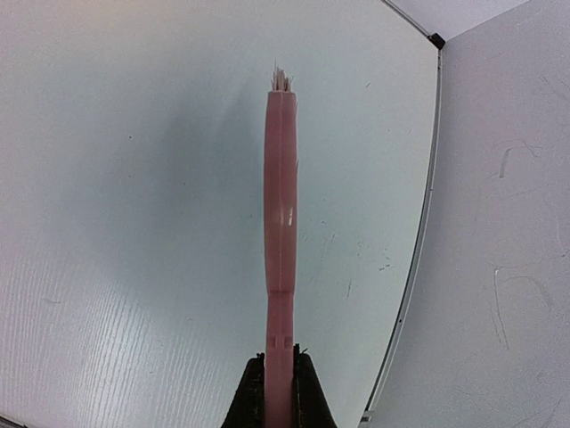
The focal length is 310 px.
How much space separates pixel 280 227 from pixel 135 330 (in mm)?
222

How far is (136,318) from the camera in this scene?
0.241m

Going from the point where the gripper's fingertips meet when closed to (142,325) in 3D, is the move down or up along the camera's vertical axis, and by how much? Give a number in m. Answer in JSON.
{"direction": "down", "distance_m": 0.046}

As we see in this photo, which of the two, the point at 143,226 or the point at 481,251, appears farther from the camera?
the point at 481,251

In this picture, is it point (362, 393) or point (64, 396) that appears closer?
point (64, 396)

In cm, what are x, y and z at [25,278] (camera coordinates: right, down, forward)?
(-22.2, 5.6, 20.0)

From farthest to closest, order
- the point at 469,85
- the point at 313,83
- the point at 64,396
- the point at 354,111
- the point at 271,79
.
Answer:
the point at 469,85 > the point at 354,111 > the point at 313,83 > the point at 271,79 > the point at 64,396

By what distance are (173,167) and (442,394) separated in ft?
1.293

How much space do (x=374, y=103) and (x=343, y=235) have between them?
0.181 metres

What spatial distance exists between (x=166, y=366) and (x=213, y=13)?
0.369m

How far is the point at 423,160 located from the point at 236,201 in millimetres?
283

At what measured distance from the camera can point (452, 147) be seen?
0.405m

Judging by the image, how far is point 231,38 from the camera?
11.63 inches

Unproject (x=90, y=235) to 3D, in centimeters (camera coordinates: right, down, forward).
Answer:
(-16.2, 1.8, 23.0)

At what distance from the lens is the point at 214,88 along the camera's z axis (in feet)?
0.934

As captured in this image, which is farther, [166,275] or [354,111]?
[354,111]

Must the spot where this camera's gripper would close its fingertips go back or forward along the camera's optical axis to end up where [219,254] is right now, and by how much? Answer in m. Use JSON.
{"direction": "forward", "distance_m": 0.184}

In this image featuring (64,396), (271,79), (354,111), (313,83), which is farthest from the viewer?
(354,111)

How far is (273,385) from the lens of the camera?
73 millimetres

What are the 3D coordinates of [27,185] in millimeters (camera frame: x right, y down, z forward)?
(-222, -26, 206)

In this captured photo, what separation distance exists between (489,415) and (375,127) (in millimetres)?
375

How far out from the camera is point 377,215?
0.358 m

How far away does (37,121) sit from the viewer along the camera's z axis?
0.693 feet

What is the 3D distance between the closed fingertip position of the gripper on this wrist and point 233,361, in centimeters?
20.7

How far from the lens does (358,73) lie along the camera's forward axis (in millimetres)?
366

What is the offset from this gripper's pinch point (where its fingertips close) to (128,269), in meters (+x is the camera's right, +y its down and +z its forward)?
(-0.130, -0.004, 0.149)

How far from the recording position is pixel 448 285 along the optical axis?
34.7 centimetres
